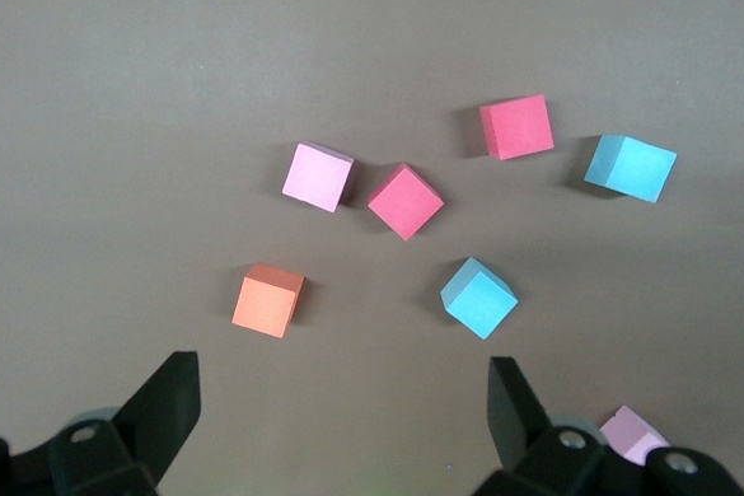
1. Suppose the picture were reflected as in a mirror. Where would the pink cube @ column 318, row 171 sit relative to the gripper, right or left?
Right.
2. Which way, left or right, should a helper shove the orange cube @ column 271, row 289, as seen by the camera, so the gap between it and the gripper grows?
Left.
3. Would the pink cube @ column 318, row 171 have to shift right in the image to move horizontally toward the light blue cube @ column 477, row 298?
Yes.
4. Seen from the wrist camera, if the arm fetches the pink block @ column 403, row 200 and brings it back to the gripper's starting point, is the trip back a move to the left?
Yes.
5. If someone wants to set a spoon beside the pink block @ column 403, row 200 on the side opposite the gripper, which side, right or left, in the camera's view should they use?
Right.
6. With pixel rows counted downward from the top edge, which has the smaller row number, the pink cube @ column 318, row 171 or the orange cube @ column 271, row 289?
The pink cube.
